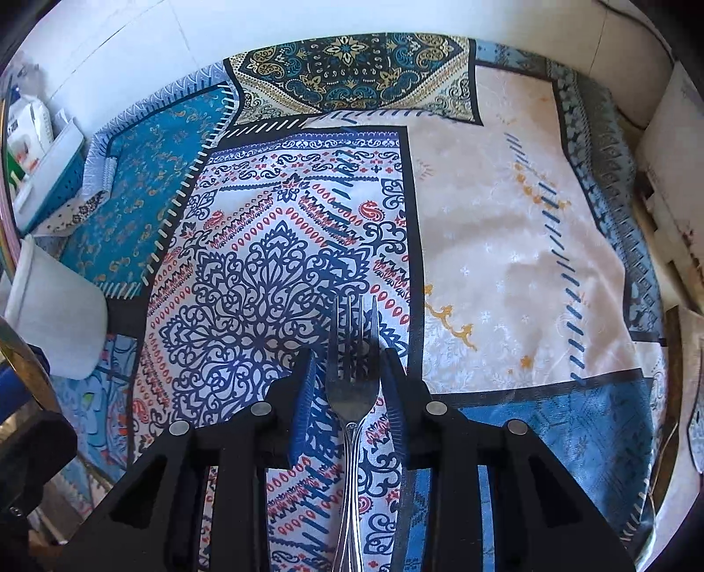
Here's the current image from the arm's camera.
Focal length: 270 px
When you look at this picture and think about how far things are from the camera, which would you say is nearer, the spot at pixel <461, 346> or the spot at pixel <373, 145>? From the camera's viewpoint, the closer of the spot at pixel <461, 346> and the spot at pixel <373, 145> is the spot at pixel <461, 346>.
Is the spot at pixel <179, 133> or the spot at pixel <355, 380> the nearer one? In the comparison between the spot at pixel <179, 133> and the spot at pixel <355, 380>, the closer to the camera is the spot at pixel <355, 380>.
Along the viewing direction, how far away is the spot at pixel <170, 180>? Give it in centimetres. From the viewpoint of this photo, the spot at pixel <170, 180> is 19.9 centimeters away.
